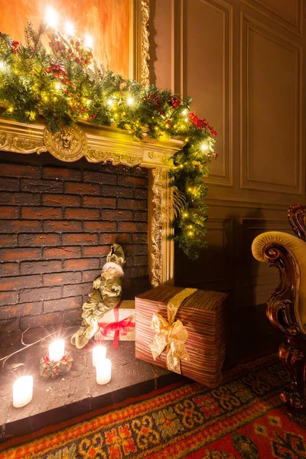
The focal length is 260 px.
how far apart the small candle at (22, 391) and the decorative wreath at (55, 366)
That's roughly 14.2 cm.
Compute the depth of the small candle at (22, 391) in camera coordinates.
It's 86.1 cm away.
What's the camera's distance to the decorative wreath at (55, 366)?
I'd estimate 98.9 cm.
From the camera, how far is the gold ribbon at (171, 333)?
Its depth is about 102.3 cm.
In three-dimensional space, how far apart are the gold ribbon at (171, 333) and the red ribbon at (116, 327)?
About 31.8 cm apart.
